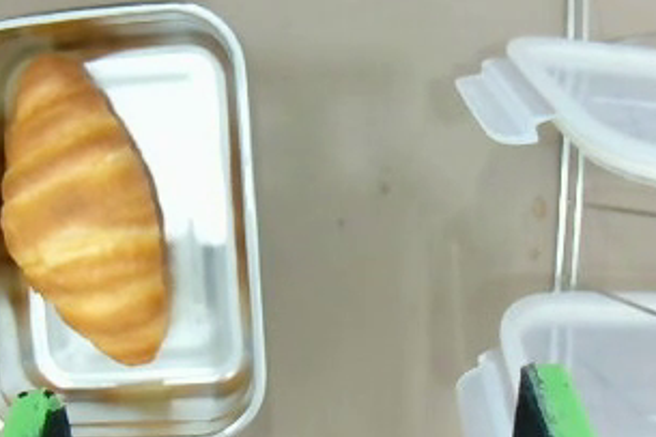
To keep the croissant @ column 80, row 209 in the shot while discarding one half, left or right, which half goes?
right

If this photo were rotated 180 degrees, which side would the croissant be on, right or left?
right

